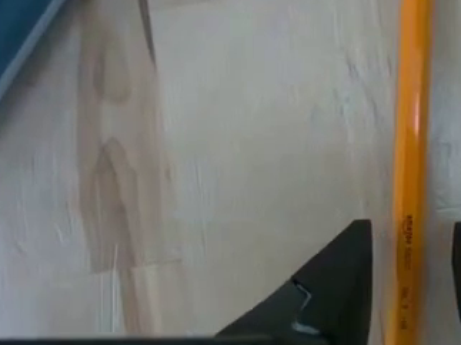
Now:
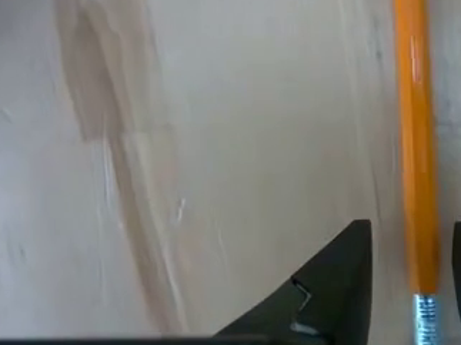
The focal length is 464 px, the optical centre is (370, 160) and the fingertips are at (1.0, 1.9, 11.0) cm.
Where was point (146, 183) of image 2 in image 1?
[152, 316]
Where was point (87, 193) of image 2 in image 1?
[93, 325]
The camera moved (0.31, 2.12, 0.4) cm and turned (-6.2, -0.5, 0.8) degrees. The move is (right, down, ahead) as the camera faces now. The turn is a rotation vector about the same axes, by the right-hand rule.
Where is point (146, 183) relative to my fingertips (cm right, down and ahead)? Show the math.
In image 1: (152, 316)
Lens distortion: small
Without the rotation = (152, 316) rotated by (6.2, 0.5, -0.8) degrees = (165, 264)
Parallax in y = 264 − 183 = 81 px
Pixels from centre = 264 − 160 = 104 px
Depth = (focal length × move down − pixels from centre × move ahead) / parallax = (464 × 2.12 − 104 × 0.4) / 81 = (983.68 − 41.6) / 81 = 942.08 / 81 = 11.6 cm
Right of the camera = (x − centre x) × depth / focal length = (146 − 370) × 11.6 / 464 = -5.6 cm
Down from the camera = (y − centre y) × depth / focal length = (183 − 160) × 11.6 / 464 = 0.6 cm
From the fingertips = (right, down, depth) − fingertips = (-5.6, 0.6, 11.6) − (1.0, 1.9, 11.0) = (-6.6, -1.3, 0.6) cm
Between the fingers? no
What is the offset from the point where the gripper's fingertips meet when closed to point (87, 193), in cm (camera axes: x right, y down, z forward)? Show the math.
In image 1: (93, 325)
Lens distortion: small
Without the rotation = (93, 325) rotated by (6.2, 0.5, -0.8) degrees = (109, 273)
Parallax in y = 273 − 193 = 80 px
Pixels from centre = 273 − 160 = 113 px
Depth = (focal length × move down − pixels from centre × move ahead) / parallax = (464 × 2.12 − 113 × 0.4) / 80 = (983.68 − 45.2) / 80 = 938.48 / 80 = 11.7 cm
Right of the camera = (x − centre x) × depth / focal length = (87 − 370) × 11.7 / 464 = -7.1 cm
Down from the camera = (y − centre y) × depth / focal length = (193 − 160) × 11.7 / 464 = 0.8 cm
From the fingertips = (right, down, depth) − fingertips = (-7.1, 0.8, 11.7) − (1.0, 1.9, 11.0) = (-8.1, -1.1, 0.7) cm
Between the fingers? no
